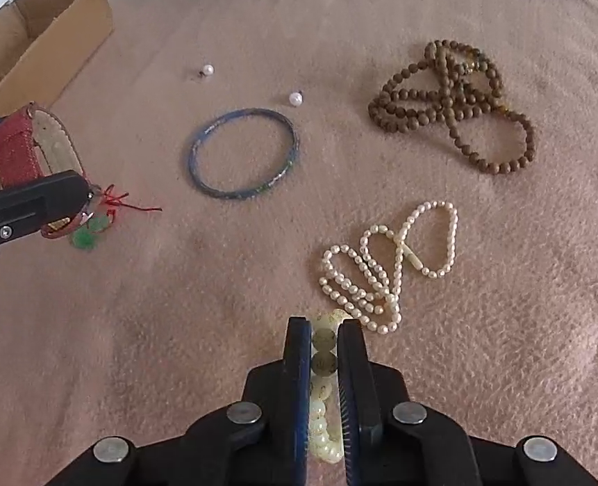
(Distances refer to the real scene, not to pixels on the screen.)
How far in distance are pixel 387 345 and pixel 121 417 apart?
0.450ft

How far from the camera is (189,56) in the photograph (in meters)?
0.33

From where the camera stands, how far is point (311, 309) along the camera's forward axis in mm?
208

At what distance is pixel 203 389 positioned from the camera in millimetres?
193

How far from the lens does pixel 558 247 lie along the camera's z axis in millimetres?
199

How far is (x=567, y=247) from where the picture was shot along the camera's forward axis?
0.20 metres

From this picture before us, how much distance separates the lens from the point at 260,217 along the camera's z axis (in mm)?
236

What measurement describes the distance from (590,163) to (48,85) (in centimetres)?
43.0

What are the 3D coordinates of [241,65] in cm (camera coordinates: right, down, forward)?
(-4.6, -13.7, 31.0)

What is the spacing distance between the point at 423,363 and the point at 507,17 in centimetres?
30.8

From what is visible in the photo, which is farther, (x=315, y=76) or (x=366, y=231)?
(x=315, y=76)

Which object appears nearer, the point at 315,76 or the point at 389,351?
the point at 389,351

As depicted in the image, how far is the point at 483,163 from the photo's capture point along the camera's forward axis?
0.23m

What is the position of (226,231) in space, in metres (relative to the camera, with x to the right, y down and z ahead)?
(-0.040, -0.006, 0.235)

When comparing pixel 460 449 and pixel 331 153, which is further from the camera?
pixel 331 153

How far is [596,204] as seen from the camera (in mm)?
207

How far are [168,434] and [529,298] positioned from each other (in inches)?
7.40

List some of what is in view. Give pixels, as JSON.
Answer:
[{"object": "blue bangle", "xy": [244, 160]}, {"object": "white pearl necklace", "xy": [386, 266]}, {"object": "pale green bead bracelet", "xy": [324, 419]}, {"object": "brown bead necklace", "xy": [452, 103]}]
